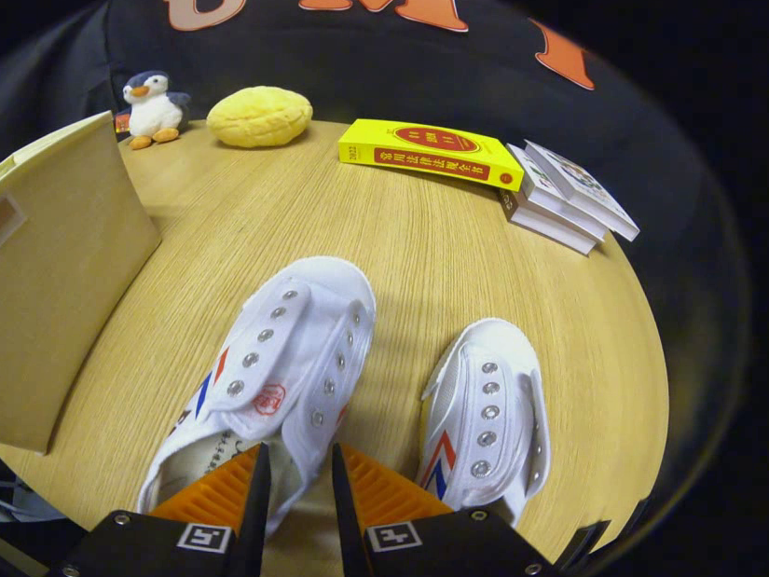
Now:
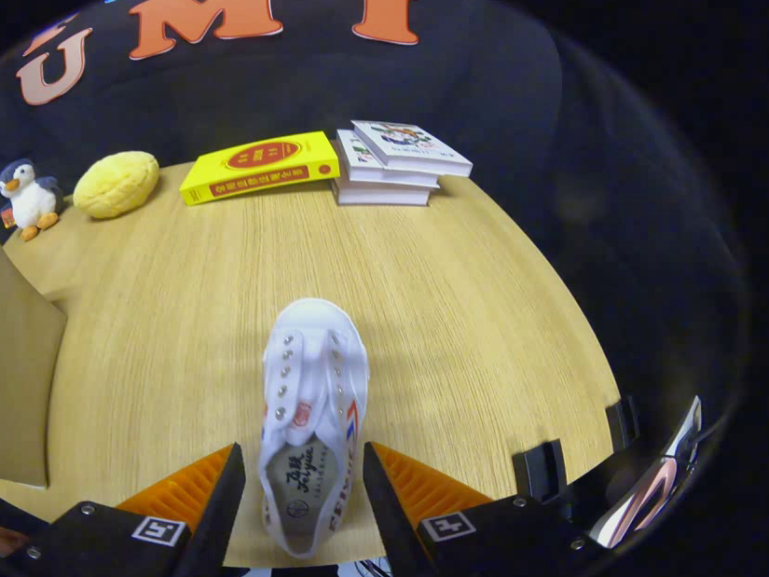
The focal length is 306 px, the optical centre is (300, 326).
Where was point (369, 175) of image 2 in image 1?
[548, 203]
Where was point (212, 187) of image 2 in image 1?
[376, 151]
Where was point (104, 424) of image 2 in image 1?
[164, 393]
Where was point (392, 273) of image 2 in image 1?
[557, 315]
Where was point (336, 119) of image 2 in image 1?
[507, 133]
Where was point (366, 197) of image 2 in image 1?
[538, 224]
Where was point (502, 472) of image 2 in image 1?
[563, 548]
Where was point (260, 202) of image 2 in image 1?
[426, 187]
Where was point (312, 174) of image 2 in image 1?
[491, 179]
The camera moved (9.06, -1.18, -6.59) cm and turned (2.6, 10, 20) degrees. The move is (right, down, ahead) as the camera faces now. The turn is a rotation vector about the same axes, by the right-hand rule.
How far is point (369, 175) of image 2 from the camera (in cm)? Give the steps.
In image 1: (548, 203)
Lens distortion: too large to triangulate
Depth by eye ≈ 37.4 cm
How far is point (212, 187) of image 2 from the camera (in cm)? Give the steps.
In image 1: (376, 151)
Lens distortion: too large to triangulate
Depth by eye ≈ 41.6 cm
